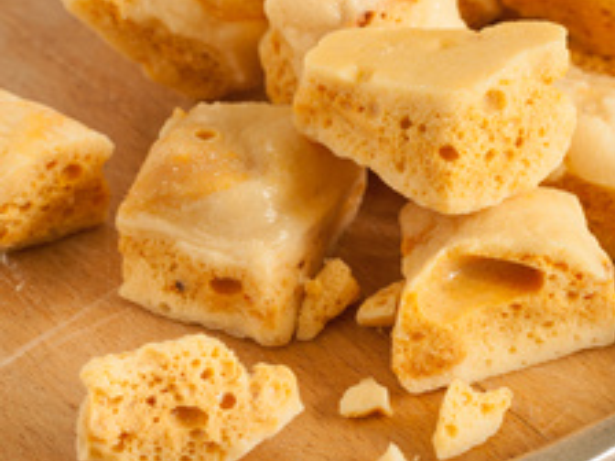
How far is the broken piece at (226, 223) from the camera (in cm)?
47.1
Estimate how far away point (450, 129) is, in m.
0.451
